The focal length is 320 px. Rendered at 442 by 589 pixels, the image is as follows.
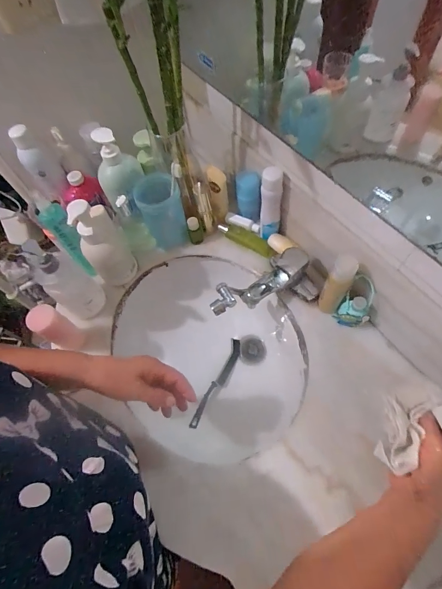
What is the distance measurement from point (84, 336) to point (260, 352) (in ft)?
1.251

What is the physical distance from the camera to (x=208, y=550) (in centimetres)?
45.3

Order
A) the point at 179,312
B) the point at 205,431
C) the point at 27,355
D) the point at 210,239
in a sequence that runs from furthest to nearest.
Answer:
the point at 179,312, the point at 210,239, the point at 205,431, the point at 27,355

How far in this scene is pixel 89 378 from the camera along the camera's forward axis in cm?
40.2

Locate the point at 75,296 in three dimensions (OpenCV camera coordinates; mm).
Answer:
(-280, 4, 611)

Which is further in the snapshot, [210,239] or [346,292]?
[210,239]

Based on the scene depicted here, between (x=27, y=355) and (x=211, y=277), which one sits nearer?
(x=27, y=355)

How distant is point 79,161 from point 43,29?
0.244 m

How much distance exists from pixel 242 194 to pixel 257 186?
0.039 m

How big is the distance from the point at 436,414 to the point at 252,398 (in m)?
0.339

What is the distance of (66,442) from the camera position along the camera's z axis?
11.63 inches

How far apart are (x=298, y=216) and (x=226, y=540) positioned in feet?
1.764

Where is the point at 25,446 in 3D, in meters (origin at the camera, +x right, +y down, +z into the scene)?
(-0.167, 0.130, 0.272)

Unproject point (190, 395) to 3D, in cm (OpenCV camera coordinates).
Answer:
(-4.4, 14.6, 46.0)

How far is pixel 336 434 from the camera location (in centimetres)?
49.3

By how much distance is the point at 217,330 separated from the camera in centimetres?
78.2

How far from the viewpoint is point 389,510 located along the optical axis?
13.58 inches

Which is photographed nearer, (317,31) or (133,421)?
(133,421)

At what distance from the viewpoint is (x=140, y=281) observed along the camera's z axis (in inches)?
28.81

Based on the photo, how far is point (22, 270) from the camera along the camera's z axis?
1.159m

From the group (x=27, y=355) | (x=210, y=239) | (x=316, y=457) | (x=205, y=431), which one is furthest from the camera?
(x=210, y=239)

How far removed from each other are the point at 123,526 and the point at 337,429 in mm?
351

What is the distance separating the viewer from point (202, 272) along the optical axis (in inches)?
29.58
